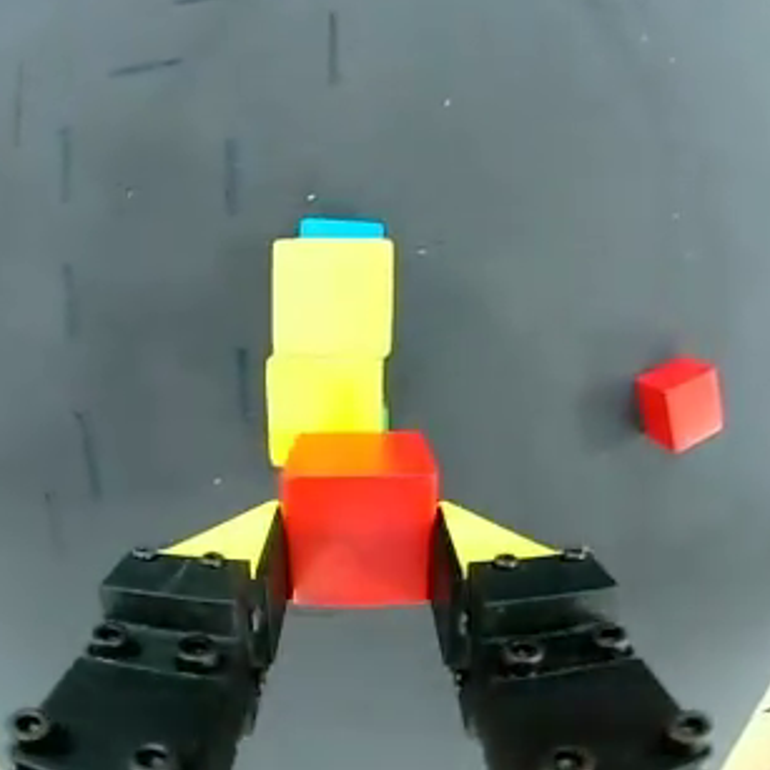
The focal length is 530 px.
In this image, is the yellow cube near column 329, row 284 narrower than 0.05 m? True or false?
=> true
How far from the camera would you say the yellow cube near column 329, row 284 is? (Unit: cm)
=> Somewhere near 13.2 cm.
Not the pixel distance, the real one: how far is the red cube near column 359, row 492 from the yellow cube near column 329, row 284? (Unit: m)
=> The distance is about 0.053 m.
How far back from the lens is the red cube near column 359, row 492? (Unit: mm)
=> Somewhere near 102 mm.
